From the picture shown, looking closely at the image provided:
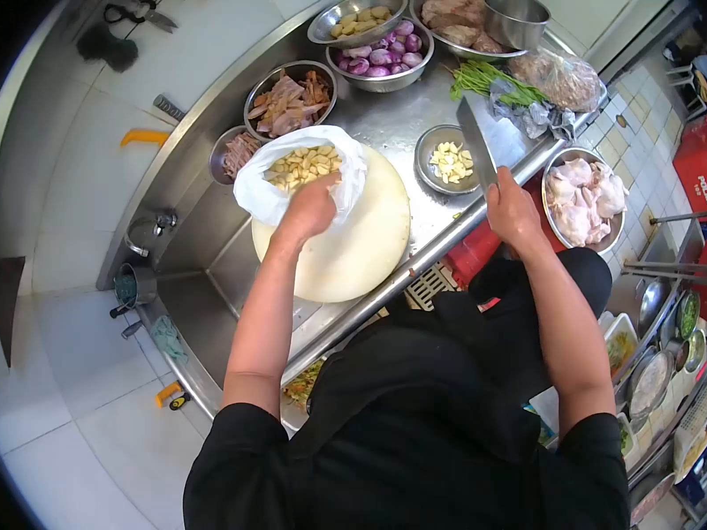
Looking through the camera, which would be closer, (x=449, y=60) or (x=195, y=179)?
(x=449, y=60)

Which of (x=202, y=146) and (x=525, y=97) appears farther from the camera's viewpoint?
(x=202, y=146)

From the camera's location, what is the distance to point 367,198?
21.78 inches

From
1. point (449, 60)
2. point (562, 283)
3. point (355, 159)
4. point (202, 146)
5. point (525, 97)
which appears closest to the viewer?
point (562, 283)

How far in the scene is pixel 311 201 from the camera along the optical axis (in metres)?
0.402

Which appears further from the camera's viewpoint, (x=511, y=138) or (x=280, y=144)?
(x=511, y=138)

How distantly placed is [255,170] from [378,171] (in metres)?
0.250

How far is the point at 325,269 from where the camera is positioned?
0.577 m

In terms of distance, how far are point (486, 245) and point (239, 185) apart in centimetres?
82.4

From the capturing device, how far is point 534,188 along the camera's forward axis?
830 millimetres

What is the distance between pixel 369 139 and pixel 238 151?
14.01 inches

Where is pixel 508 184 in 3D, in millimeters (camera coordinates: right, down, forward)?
(227, -122, 342)

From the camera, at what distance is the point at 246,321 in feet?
1.216

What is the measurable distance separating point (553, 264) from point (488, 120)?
0.478 metres

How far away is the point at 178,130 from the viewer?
21.44 inches

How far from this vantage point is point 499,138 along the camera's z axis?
0.568m

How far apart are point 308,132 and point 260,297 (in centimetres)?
28.4

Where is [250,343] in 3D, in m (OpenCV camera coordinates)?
(-0.153, 0.114, 0.367)

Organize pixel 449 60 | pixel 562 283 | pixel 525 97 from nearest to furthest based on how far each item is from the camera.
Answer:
1. pixel 562 283
2. pixel 525 97
3. pixel 449 60

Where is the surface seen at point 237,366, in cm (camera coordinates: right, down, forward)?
(-17.7, 15.1, 36.3)

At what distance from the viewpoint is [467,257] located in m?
0.828

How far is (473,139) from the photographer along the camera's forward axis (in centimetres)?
42.2

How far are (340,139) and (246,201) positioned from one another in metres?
0.208
